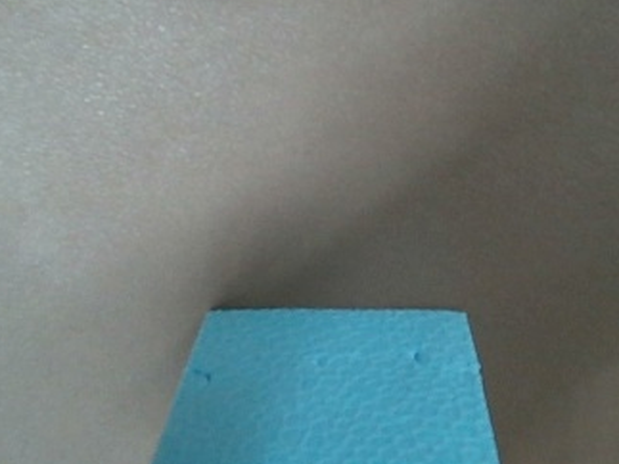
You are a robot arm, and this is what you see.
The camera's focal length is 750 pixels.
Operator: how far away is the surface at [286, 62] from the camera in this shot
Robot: The surface at [286, 62] sits about 15.4 centimetres away.
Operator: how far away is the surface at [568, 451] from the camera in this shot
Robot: The surface at [568, 451] sits about 18.3 centimetres away.
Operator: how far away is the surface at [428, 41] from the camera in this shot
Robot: The surface at [428, 41] sits about 15.1 centimetres away.
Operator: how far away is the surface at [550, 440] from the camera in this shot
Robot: The surface at [550, 440] sits about 18.2 centimetres away.
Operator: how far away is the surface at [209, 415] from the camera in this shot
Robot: The surface at [209, 415] sits about 13.5 centimetres away.
